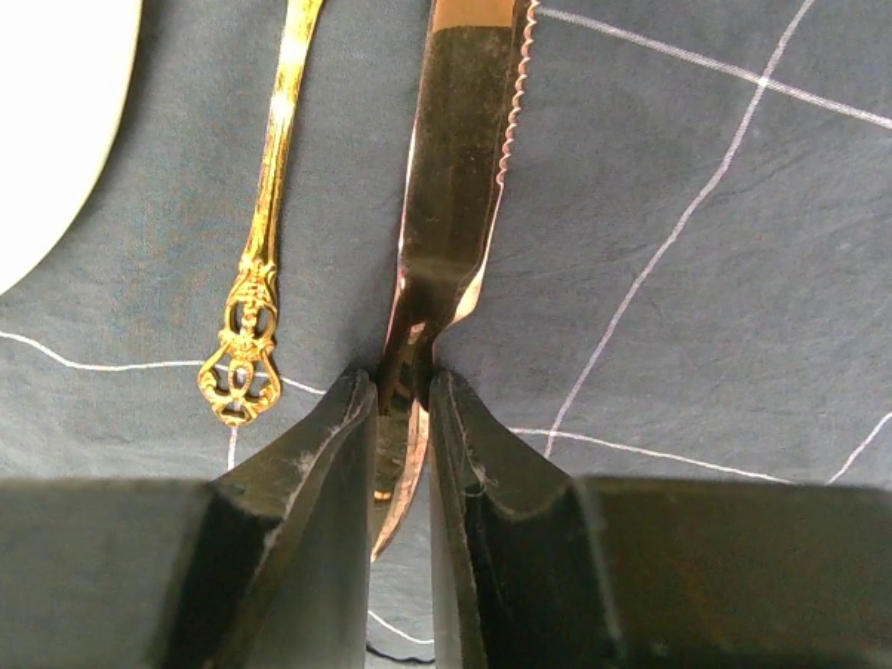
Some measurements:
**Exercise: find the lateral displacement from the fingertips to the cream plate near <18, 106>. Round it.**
That's 0.07 meters to the left.

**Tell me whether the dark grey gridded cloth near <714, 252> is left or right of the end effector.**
From what I can see, right.

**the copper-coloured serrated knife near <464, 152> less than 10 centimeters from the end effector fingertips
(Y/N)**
Y.

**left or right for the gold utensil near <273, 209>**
Should be left.

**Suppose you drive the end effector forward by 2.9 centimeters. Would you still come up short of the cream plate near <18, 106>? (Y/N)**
N.

